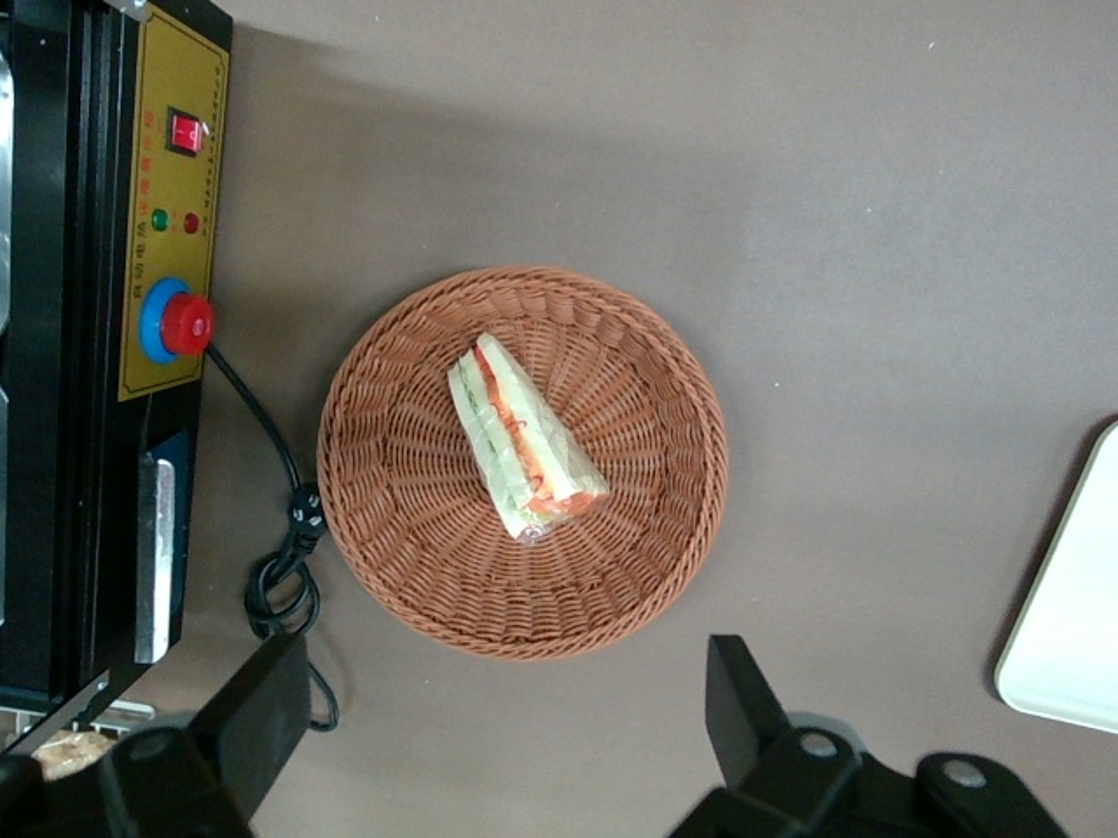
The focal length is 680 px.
[request] Tell me the width of the basket in the real world. (Unit: cm) A rough figure will do.
[reply] It's about 29 cm across.
[request] Estimate the camera's range to the basket. (Unit: cm) A rough figure will do.
[reply] Maybe 51 cm.
